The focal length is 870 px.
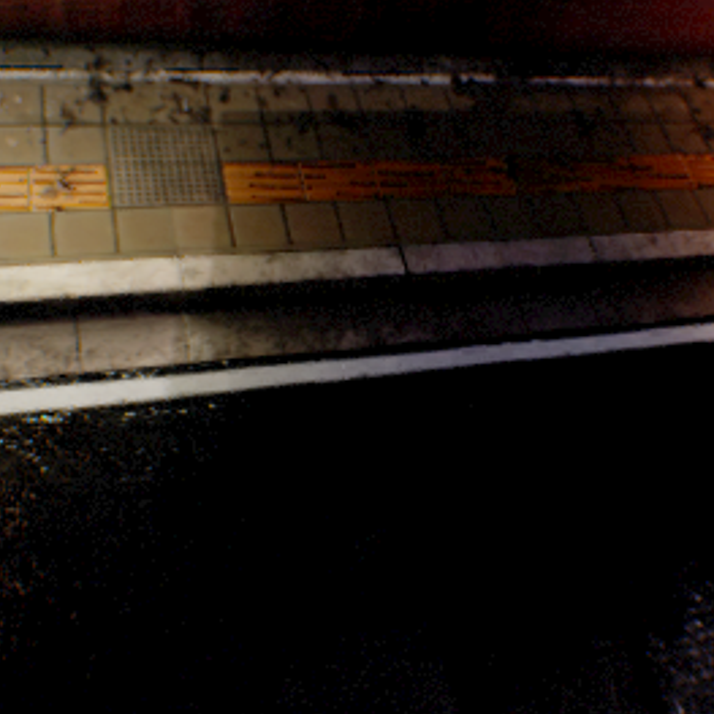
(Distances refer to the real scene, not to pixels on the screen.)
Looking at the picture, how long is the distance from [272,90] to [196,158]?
0.84m

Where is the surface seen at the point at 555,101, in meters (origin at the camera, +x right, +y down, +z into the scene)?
(1.53, -1.97, 6.57)

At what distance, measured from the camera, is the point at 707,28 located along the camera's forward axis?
22.5 ft

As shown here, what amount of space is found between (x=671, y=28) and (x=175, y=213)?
428cm

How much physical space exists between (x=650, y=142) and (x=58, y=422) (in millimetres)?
4707

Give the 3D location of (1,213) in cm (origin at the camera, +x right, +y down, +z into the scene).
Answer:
(-203, -83, 511)

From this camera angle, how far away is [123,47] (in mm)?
5886

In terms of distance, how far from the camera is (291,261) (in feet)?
17.5

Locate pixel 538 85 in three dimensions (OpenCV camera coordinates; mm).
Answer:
(1416, -2109, 6625)

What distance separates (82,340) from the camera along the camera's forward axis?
503 cm

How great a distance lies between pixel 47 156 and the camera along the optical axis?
17.6 ft

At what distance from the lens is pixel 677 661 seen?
4774 millimetres

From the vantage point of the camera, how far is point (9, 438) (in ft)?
15.4

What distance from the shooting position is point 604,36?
672cm

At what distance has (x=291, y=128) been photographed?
588 cm
